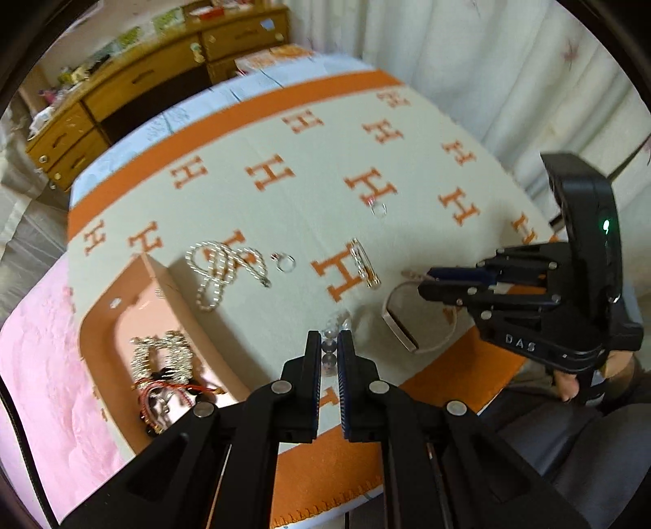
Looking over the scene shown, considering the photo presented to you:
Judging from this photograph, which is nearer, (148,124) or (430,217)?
(430,217)

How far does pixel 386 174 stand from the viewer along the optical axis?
279 mm

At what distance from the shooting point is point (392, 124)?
1.032 ft

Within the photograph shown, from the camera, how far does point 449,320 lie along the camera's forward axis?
0.22 meters

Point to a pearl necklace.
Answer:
(221, 268)

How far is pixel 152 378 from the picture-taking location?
17.7cm

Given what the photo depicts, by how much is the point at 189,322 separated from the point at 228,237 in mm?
98

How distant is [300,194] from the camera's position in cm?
26.5

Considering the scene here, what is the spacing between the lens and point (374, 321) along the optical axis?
223mm

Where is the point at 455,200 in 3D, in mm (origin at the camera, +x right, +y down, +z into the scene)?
(164, -94, 273)

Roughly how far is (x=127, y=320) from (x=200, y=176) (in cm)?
19.5

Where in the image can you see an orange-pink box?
(101, 325)

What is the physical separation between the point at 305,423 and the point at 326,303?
0.526 feet

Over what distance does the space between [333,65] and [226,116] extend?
26.6 centimetres

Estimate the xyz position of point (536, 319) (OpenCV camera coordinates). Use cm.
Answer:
(12.2, 2.5, 10.4)

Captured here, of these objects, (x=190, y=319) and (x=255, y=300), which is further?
(x=255, y=300)

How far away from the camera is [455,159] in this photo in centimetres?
29.8

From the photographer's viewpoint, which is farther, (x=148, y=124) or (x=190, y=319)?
(x=148, y=124)

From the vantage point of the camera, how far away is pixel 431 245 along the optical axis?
250mm
